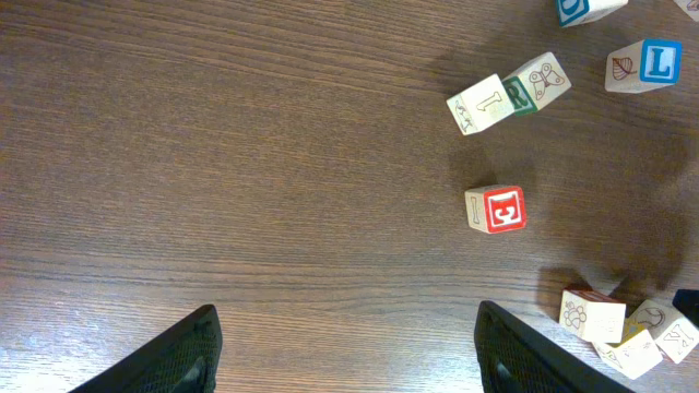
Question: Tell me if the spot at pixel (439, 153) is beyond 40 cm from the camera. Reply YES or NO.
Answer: NO

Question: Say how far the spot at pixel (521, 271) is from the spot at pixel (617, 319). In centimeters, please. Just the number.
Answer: 7.4

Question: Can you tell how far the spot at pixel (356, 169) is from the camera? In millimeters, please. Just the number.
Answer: 269

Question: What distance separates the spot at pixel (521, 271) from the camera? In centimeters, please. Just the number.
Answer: 28.9

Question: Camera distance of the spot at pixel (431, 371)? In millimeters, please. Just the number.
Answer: 287

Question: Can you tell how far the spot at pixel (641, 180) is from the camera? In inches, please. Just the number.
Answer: 11.6

